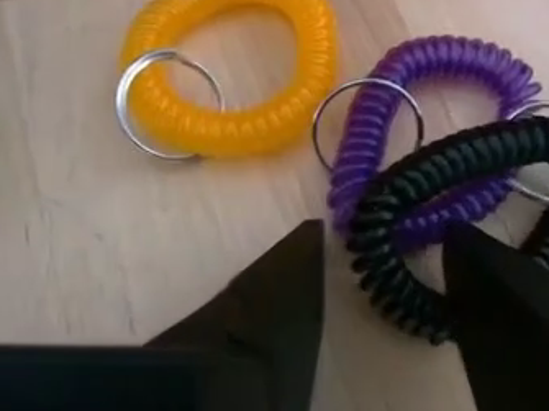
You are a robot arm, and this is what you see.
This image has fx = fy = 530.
Suppose the camera were aimed squarely at the yellow coil seen at (x=248, y=131). Which way, right or left, should it pan to center the purple coil seen at (x=448, y=56)?
right
If the image were mistakenly rotated 180 degrees, which side of centre would the purple coil seen at (x=448, y=56) land on, left or right?
left
